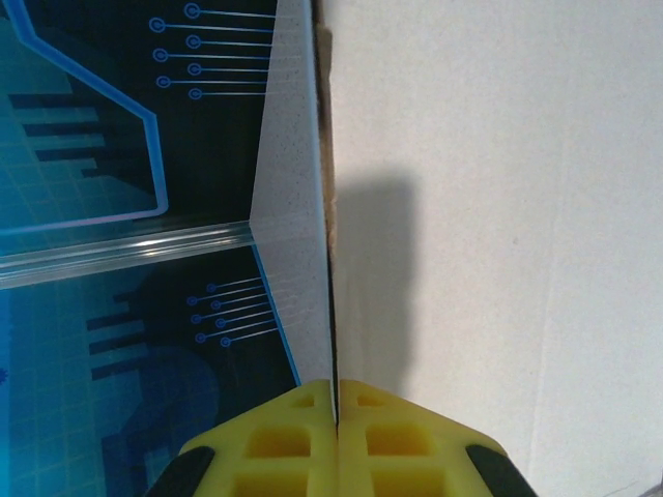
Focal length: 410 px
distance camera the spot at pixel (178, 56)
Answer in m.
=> 0.494 meters
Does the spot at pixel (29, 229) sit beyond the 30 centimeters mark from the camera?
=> Yes
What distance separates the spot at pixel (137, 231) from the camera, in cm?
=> 73.6 centimeters
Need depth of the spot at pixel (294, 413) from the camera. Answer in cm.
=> 7.5 centimeters
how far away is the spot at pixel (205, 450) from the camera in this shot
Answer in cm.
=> 6.2 centimeters
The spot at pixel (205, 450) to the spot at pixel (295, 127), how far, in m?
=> 0.434 meters
